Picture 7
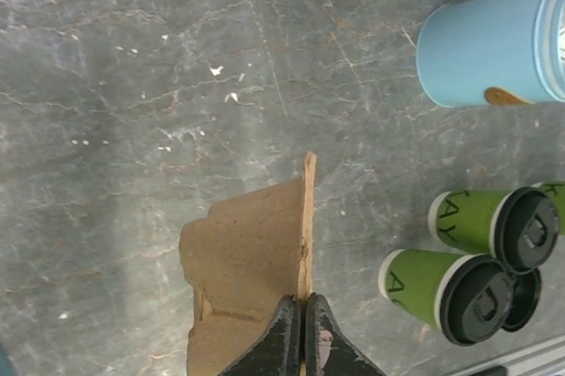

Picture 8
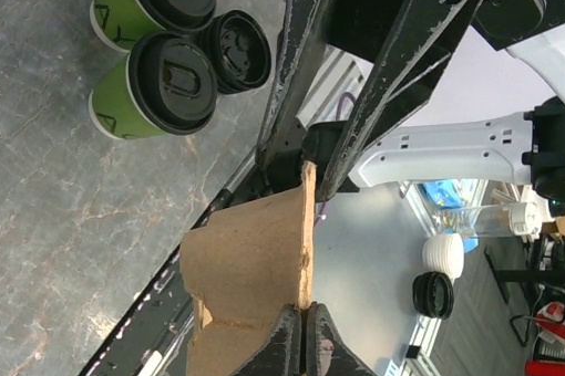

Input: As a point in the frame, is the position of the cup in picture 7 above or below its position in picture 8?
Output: below
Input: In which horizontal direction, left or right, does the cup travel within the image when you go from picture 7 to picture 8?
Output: left
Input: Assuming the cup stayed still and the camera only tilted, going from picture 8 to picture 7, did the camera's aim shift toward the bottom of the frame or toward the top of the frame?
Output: toward the top of the frame
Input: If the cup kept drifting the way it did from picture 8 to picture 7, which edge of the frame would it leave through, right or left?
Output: right
